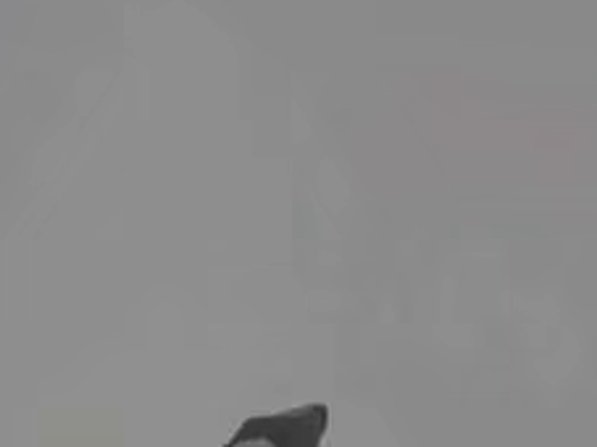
Give the depth of the point at <6, 256> relative to the camera. (Unit: millimetres) Format: JSON
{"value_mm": 540}

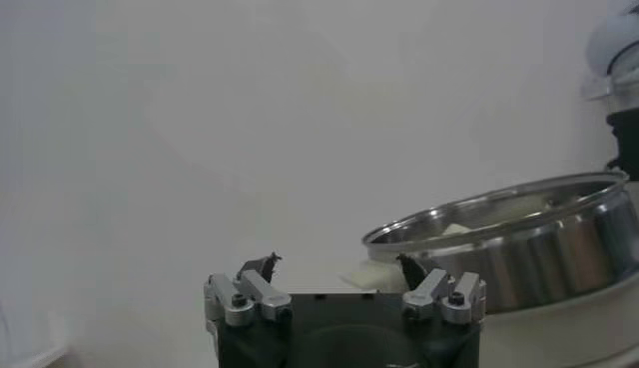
Give the depth of the steamer at <520, 245> relative to the camera. (Unit: millimetres) Format: JSON
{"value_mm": 256}

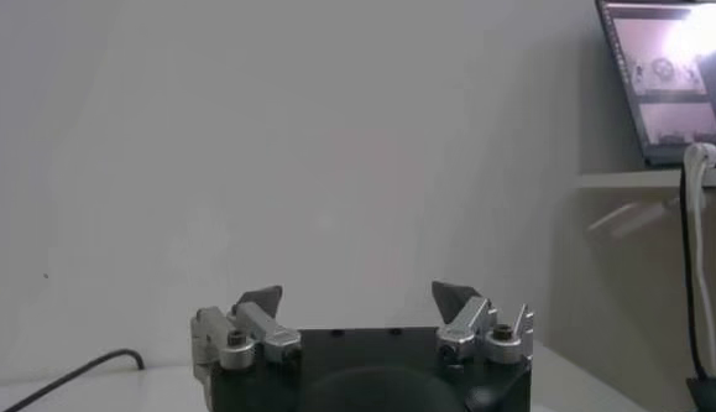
Give the depth of the point at <292, 120> relative to the camera. (Unit: millimetres) Format: JSON
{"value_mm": 563}

